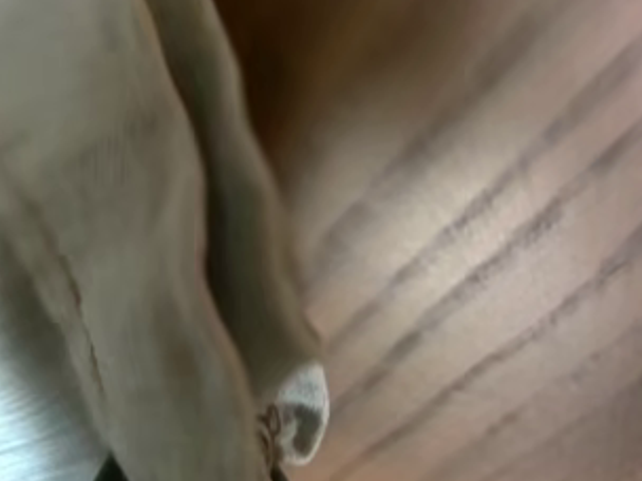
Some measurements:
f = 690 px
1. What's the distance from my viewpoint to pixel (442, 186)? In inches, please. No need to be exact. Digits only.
3
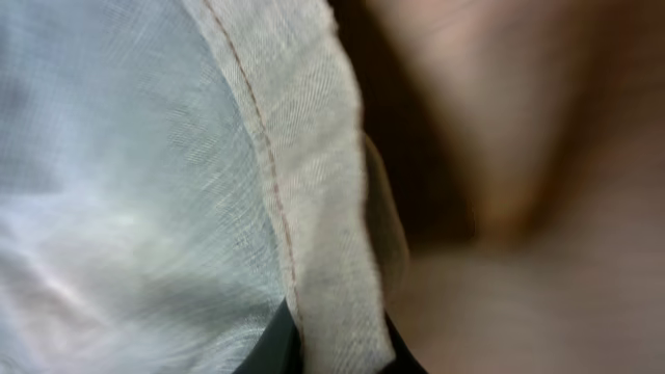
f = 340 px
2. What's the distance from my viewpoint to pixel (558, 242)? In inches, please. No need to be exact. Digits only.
3
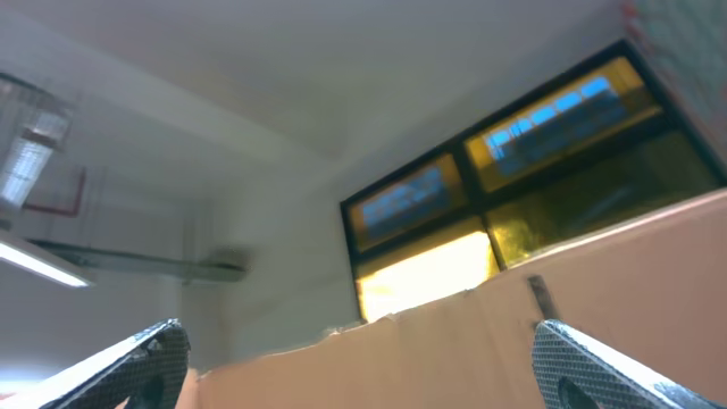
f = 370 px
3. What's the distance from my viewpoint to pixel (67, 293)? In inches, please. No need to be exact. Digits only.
73
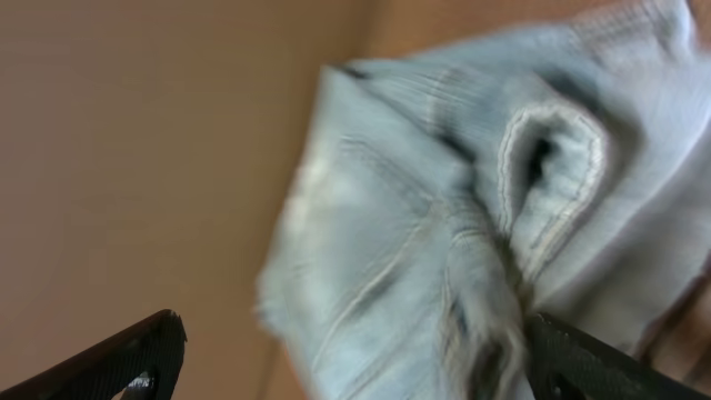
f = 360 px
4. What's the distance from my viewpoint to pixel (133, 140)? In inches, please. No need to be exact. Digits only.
11
